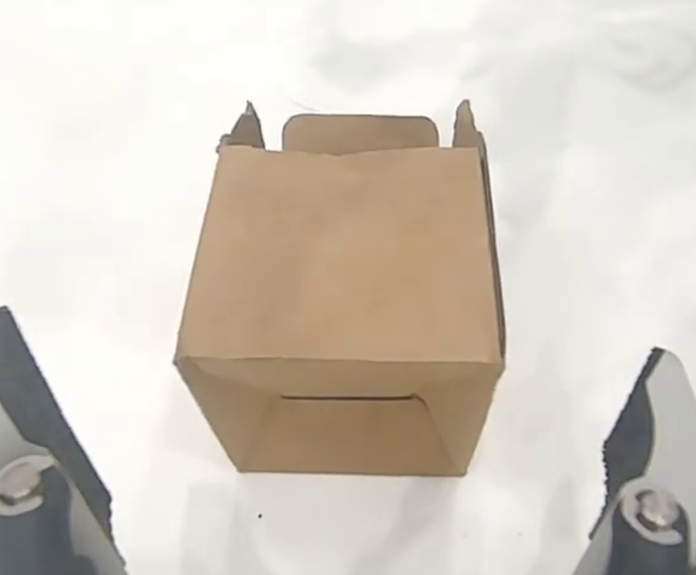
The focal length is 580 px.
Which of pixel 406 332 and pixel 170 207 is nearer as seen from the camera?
pixel 406 332

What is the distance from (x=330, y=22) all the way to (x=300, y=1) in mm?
35

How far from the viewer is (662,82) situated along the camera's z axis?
331 millimetres

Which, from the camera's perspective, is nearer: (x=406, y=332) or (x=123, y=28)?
(x=406, y=332)

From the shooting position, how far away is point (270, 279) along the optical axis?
0.476 feet

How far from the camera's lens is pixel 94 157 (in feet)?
1.021

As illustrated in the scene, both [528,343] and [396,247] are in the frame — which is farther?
[528,343]

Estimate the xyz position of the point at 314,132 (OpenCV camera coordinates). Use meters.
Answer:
(-0.016, -0.072, 0.275)

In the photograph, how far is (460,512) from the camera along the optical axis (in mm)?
186

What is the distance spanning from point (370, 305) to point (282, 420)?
0.160ft

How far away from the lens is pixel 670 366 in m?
0.110

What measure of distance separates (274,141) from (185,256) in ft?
0.279

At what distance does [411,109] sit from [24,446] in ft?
0.926

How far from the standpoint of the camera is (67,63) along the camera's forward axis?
14.45 inches

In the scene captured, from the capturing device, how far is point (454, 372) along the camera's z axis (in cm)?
13.4

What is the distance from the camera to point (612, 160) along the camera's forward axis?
11.54 inches

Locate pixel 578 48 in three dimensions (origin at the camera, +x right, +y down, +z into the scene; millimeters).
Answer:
(139, -144, 354)
